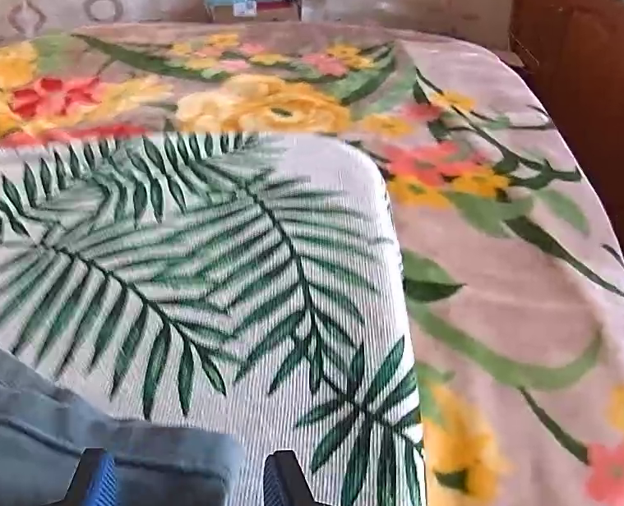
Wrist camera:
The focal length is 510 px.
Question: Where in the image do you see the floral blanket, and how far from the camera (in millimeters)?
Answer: (522, 270), 604 millimetres

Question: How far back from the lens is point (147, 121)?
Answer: It's about 846 millimetres away.

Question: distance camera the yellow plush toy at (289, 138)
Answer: This image doesn't seem to have a yellow plush toy in it.

